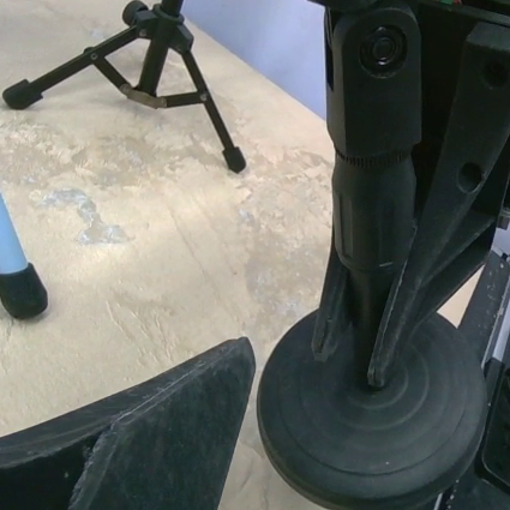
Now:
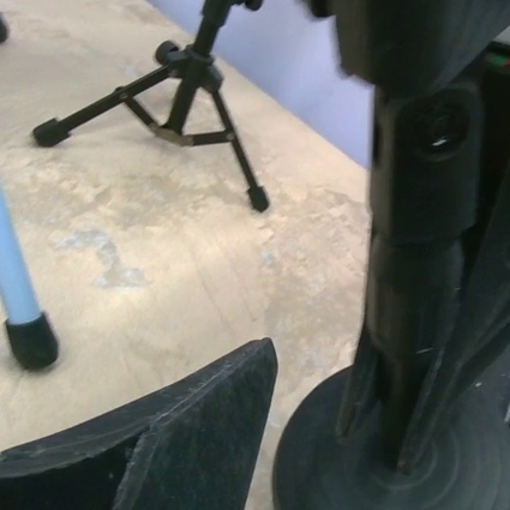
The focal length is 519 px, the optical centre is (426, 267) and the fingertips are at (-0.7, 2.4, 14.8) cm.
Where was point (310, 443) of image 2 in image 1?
[291, 372]
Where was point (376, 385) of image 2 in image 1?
[346, 305]
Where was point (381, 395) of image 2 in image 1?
[352, 317]
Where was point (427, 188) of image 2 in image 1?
[375, 104]
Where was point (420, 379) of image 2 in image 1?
[385, 297]
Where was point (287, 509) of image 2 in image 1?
[273, 433]
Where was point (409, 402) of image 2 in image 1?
[376, 318]
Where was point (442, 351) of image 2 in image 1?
[402, 269]
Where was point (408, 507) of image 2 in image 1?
[383, 423]
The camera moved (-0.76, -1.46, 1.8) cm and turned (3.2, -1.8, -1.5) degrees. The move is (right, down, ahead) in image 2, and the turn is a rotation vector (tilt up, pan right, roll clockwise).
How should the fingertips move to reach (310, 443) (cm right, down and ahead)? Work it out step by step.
In image 1: (291, 372)
Lens distortion: small
With the camera's turn undone = (291, 372) rotated by (-3.2, 1.8, 1.5) degrees = (304, 398)
Shift in y = 398 - 443 = -45 px
Pixels from centre = 398 - 267 = 131 px
Depth = (focal length × move down - pixels from centre × move ahead) / shift = (519 × (-1.46) - 131 × 1.8) / (-45) = (-757.74 - 235.8) / (-45) = -993.54 / (-45) = 22.1 cm
Right of the camera = (x - centre x) × depth / focal length = (310 - 426) × 22.1 / 519 = -4.9 cm
Down from the camera = (y - centre y) × depth / focal length = (443 - 267) × 22.1 / 519 = 7.5 cm
From the fingertips = (right, down, depth) - fingertips = (-4.9, 7.5, 22.1) - (-0.7, 2.4, 14.8) = (-4.2, 5.1, 7.3) cm
Between the fingers? no
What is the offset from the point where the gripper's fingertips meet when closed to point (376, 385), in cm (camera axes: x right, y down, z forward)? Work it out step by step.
In image 1: (346, 305)
Lens distortion: small
With the camera's turn undone = (346, 305) rotated by (-3.2, 1.8, 1.5) degrees = (361, 332)
Shift in y = 332 - 385 = -53 px
Pixels from centre = 332 - 267 = 65 px
Depth = (focal length × move down - pixels from centre × move ahead) / shift = (519 × (-1.46) - 65 × 1.8) / (-53) = (-757.74 - 117) / (-53) = -874.74 / (-53) = 16.5 cm
Right of the camera = (x - centre x) × depth / focal length = (376 - 426) × 16.5 / 519 = -1.6 cm
Down from the camera = (y - centre y) × depth / focal length = (385 - 267) × 16.5 / 519 = 3.8 cm
From the fingertips = (right, down, depth) - fingertips = (-1.6, 3.8, 16.5) - (-0.7, 2.4, 14.8) = (-0.9, 1.4, 1.7) cm
Between the fingers? no
